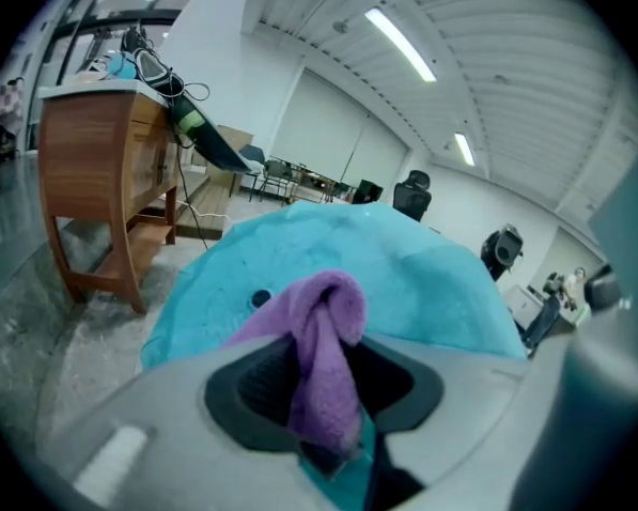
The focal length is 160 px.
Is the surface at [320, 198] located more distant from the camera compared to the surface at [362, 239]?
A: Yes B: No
A
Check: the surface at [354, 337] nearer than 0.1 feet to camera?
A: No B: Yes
A
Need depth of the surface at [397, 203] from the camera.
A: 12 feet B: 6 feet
B
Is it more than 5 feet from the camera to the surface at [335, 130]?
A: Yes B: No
A
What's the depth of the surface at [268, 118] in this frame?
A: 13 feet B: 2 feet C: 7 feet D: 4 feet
C
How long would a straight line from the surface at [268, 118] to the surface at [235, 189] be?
4 feet.
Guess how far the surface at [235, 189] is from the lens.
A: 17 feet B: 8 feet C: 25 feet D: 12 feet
B
